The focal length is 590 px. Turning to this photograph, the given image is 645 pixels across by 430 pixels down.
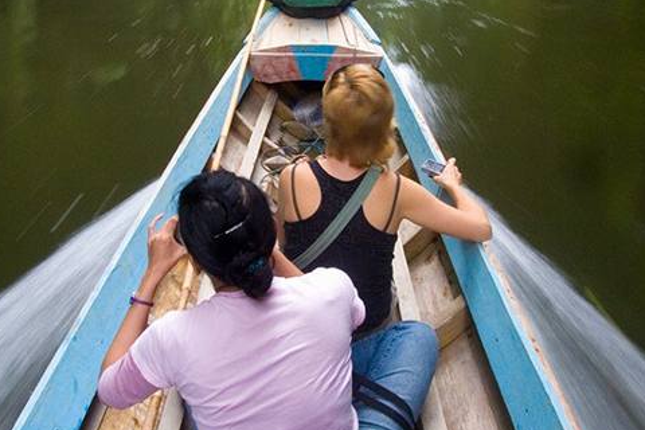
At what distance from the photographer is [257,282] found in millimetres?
1001

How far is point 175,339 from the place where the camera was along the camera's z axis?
1.06 m

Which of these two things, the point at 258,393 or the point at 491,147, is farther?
the point at 491,147

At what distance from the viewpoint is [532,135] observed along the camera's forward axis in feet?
14.0

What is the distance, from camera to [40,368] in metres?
2.45

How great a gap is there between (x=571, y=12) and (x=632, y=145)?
3.75m

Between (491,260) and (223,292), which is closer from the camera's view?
(223,292)

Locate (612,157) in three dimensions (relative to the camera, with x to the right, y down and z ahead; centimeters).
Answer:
(196, -39, 393)

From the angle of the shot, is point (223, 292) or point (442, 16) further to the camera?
point (442, 16)

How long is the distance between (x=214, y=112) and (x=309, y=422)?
7.12 ft

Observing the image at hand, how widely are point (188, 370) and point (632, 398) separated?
196cm

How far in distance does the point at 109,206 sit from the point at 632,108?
13.1 ft

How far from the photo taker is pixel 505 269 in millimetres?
3003

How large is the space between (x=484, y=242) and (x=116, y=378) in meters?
1.14

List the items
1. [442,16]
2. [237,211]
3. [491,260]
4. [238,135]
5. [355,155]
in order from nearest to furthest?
[237,211] < [355,155] < [491,260] < [238,135] < [442,16]

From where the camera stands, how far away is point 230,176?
1007mm

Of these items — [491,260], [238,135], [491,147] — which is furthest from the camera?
[491,147]

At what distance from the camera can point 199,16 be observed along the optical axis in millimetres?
7136

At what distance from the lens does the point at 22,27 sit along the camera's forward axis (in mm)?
6150

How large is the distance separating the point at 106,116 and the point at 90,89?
598 millimetres

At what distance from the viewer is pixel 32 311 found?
2.68 m

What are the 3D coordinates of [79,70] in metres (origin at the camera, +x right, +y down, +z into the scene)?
(-2.17, -1.30, 5.16)

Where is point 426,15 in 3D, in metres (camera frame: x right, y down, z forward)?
(1.40, -2.69, 7.62)
